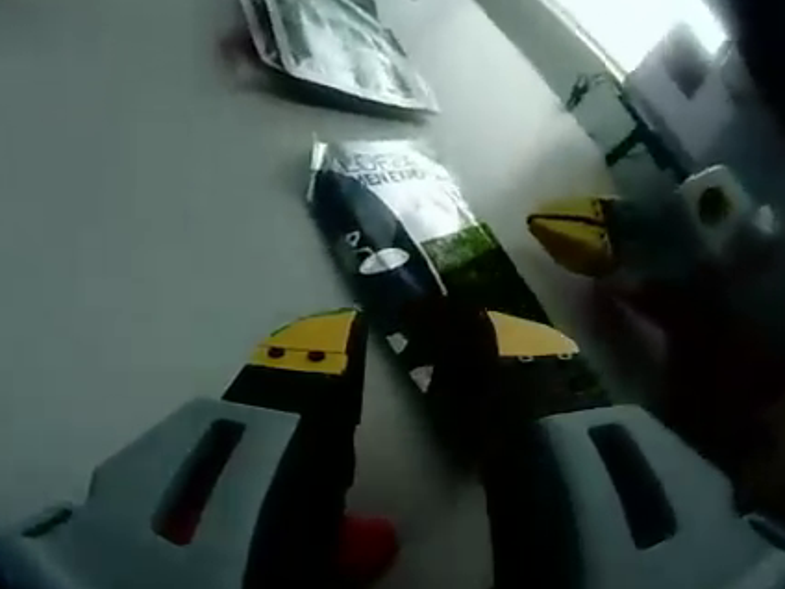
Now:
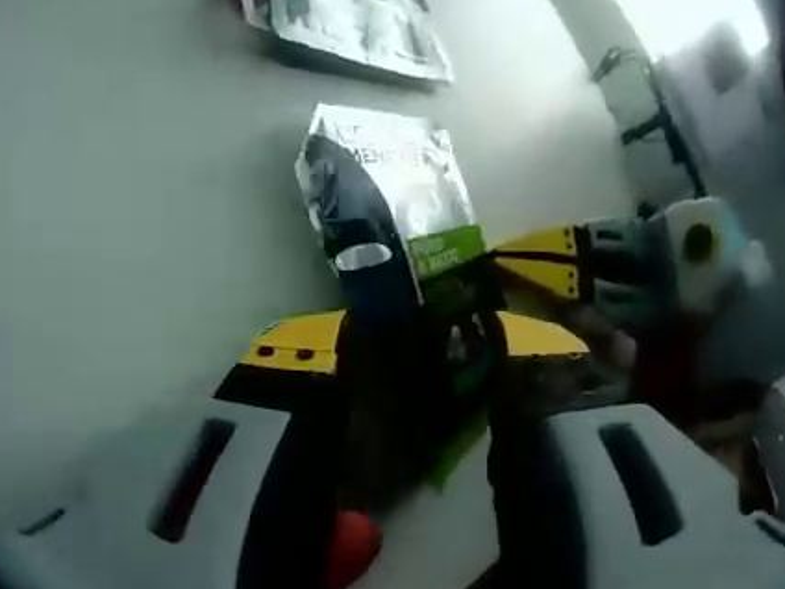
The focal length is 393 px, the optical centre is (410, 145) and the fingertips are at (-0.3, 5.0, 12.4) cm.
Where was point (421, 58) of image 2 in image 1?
[408, 93]
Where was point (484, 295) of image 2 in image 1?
[502, 284]
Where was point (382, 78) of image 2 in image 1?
[378, 112]
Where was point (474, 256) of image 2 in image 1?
[486, 250]
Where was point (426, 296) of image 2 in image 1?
[448, 287]
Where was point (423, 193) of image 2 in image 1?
[428, 205]
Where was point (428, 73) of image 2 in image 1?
[416, 104]
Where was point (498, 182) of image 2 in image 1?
[496, 195]
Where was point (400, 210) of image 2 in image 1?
[410, 220]
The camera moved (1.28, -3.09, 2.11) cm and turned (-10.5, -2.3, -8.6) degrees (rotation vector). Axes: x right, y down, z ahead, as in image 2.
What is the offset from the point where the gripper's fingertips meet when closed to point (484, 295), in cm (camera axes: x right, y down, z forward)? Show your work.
In image 1: (502, 284)
Lens distortion: small
Corrected for the turn = (502, 284) rotated by (10.5, 2.3, 8.6) degrees = (498, 221)
Shift in y = 221 - 295 = -74 px
Pixels from centre = 221 - 145 = 76 px
Depth = (focal length × move down - pixels from centre × move ahead) / shift = (393 × (-3.09) - 76 × 2.11) / (-74) = (-1214.37 - 160.36) / (-74) = -1374.73 / (-74) = 18.6 cm
Right of the camera ≈ 3.7 cm
Down from the camera ≈ 7.5 cm
Offset = (right, down, depth) - fingertips = (3.7, 7.5, 18.6) - (-0.3, 5.0, 12.4) = (4.0, 2.5, 6.2) cm
Would closing now pinch that exact spot? no
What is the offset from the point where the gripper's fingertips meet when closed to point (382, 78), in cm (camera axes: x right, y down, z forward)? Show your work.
In image 1: (378, 112)
Lens distortion: small
Corrected for the turn = (378, 112) rotated by (10.5, 2.3, 8.6) degrees = (404, 34)
Shift in y = 34 - 78 = -44 px
Pixels from centre = 34 - 145 = -111 px
Depth = (focal length × move down - pixels from centre × move ahead) / shift = (393 × (-3.09) - (-111) × 2.11) / (-44) = (-1214.37 - (-234.21)) / (-44) = -980.16 / (-44) = 22.3 cm
Right of the camera = (x - centre x) × depth / focal length = (382 - 410) × 22.3 / 393 = -1.6 cm
Down from the camera = (y - centre y) × depth / focal length = (78 - 145) × 22.3 / 393 = -3.8 cm
Offset = (right, down, depth) - fingertips = (-1.6, -3.8, 22.3) - (-0.3, 5.0, 12.4) = (-1.3, -8.8, 9.9) cm
Would closing now pinch that exact spot? no
